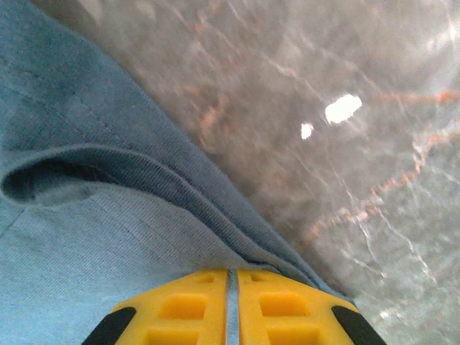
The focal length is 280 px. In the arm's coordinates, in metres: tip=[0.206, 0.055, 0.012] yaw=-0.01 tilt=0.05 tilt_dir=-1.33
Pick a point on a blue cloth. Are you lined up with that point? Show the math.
Blue cloth: at (116, 208)
Going straight down, the gripper lands at: (234, 274)
Gap right in the picture ≈ -0.032 m
Gap up in the picture ≈ 0.031 m
Picture right, in the arm's axes = (cos(yaw), sin(yaw)) = (cos(-0.01), sin(-0.01)) = (1.000, -0.010)
Picture up, in the arm's axes = (-sin(yaw), cos(yaw)) = (0.010, 1.000)
Move = gap right * picture right + gap up * picture up = -0.032 * (1.000, -0.010) + 0.031 * (0.010, 1.000) = (-0.032, 0.031) m
Target = tip + move = (0.206, 0.055) + (-0.032, 0.031) = (0.174, 0.086) m
Distance to move = sqrt((-0.032)^2 + 0.031^2) = 0.045 m
Lined up (within 0.02 m)? 0.045 >= 0.02, so no
